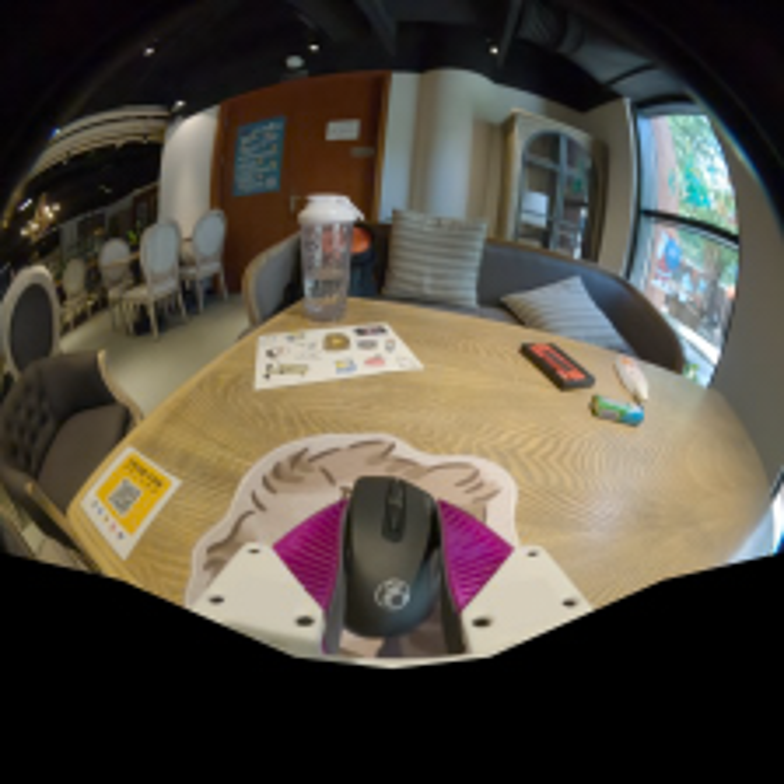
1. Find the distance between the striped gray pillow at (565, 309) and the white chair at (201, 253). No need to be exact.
Roughly 2994 mm.
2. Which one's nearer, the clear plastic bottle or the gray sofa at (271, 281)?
The clear plastic bottle.
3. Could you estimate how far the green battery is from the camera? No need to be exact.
Close to 327 mm.
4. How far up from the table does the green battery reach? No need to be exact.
It stands 21 mm high.
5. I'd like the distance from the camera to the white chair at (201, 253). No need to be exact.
About 2298 mm.
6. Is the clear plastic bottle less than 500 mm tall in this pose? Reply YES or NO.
YES.
